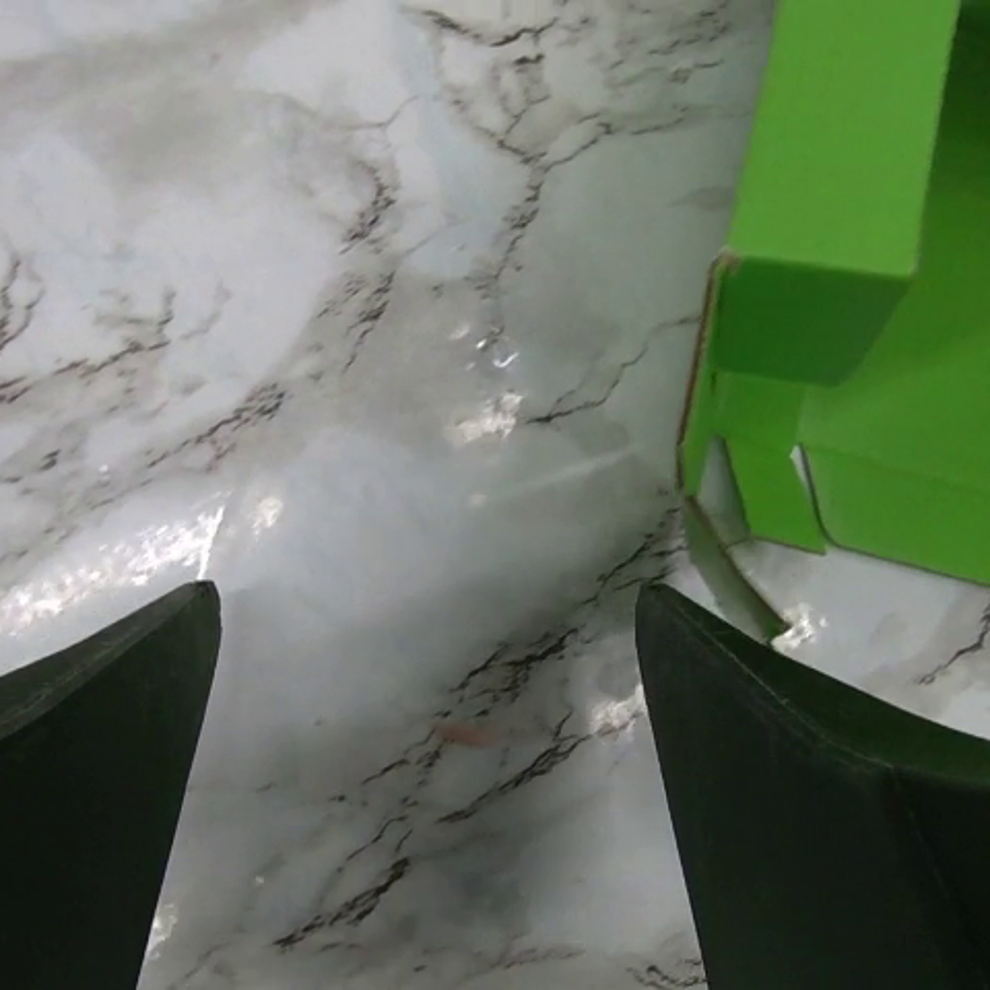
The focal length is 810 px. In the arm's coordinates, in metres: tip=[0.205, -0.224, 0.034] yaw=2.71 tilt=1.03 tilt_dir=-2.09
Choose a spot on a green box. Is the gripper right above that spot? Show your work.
Green box: pixel (904, 382)
Where the gripper would land: (414, 609)
Offset right in the image ≈ 0.115 m
Offset up in the image ≈ 0.053 m
Image right, in the arm's axes = (cos(yaw), sin(yaw)) = (cos(2.71), sin(2.71)) = (-0.908, 0.418)
Image up, in the arm's axes = (-sin(yaw), cos(yaw)) = (-0.418, -0.908)
Move = offset right × image right + offset up × image up = 0.115 × (-0.908, 0.418) + 0.053 × (-0.418, -0.908) = (-0.127, 0.000) m
New position = tip + move = (0.205, -0.224) + (-0.127, 0.000) = (0.078, -0.224) m
Distance to move = √((-0.127)² + 0.000²) = 0.127 m
Lined up (within 0.02 m)? 0.127 ≥ 0.02, so no
